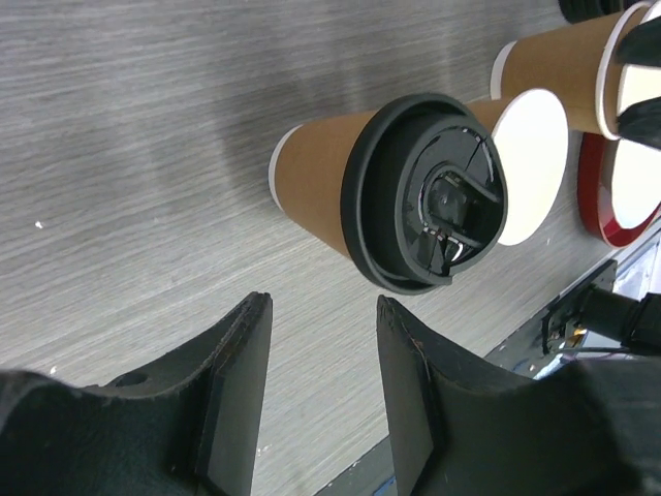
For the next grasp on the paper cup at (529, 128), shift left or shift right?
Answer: Right.
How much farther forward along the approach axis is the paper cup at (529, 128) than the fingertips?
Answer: 111 mm.
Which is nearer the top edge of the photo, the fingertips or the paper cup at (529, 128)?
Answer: The paper cup at (529, 128).
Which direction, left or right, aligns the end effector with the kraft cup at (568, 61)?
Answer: Right.
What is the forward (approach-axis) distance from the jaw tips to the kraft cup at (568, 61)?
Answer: 195 mm.
